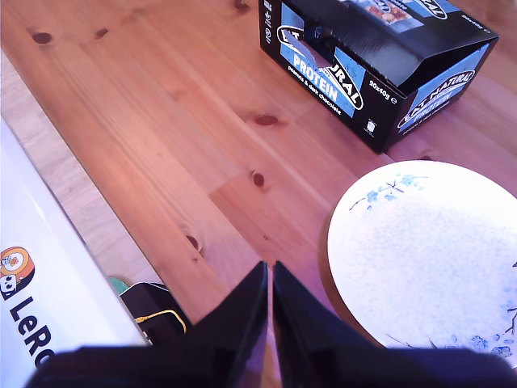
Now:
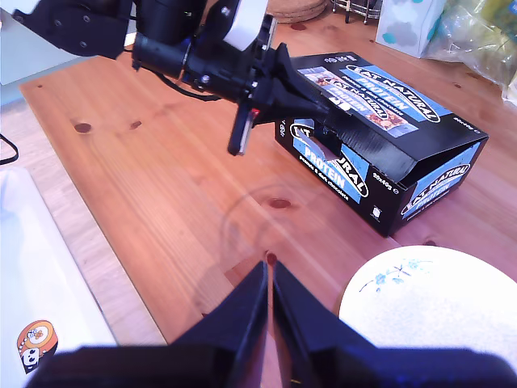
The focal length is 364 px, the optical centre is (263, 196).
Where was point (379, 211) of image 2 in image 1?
[373, 125]
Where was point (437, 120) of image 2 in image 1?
[444, 16]
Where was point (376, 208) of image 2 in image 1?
[370, 122]
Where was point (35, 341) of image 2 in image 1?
[11, 268]
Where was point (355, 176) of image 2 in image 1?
[350, 86]
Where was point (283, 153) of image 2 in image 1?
[270, 63]
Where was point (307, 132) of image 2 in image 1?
[296, 35]
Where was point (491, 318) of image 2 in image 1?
[485, 232]
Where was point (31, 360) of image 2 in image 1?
[8, 286]
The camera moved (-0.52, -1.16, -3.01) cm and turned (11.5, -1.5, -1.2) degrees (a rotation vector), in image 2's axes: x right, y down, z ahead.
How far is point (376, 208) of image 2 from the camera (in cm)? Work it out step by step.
Same point in image 1: (370, 122)
Lens distortion: small
Corrected for the turn = (370, 122) rotated by (-11.5, 1.5, 1.2) degrees = (379, 198)
Disparity in y = 198 − 208 = -10 px
Pixels from centre = 198 − 196 = 2 px
Depth = (focal length × move down − pixels from centre × move ahead) ÷ disparity = (364 × (-1.16) − 2 × (-3.01)) ÷ (-10) = (-422.24 − (-6.02)) ÷ (-10) = -416.22 ÷ (-10) = 41.6 cm
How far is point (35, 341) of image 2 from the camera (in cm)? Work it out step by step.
Same point in image 1: (11, 268)
Lens distortion: small
Corrected for the turn = (11, 268) rotated by (-11.5, 1.5, 1.2) degrees = (8, 340)
Disparity in x = 8 − 35 = -27 px
Pixels from centre = 8 − 263 = -255 px
Depth = (focal length × move right − pixels from centre × move ahead) ÷ disparity = (364 × (-0.52) − (-255) × (-3.01)) ÷ (-27) = (-189.28 − 767.55) ÷ (-27) = -956.83 ÷ (-27) = 35.4 cm
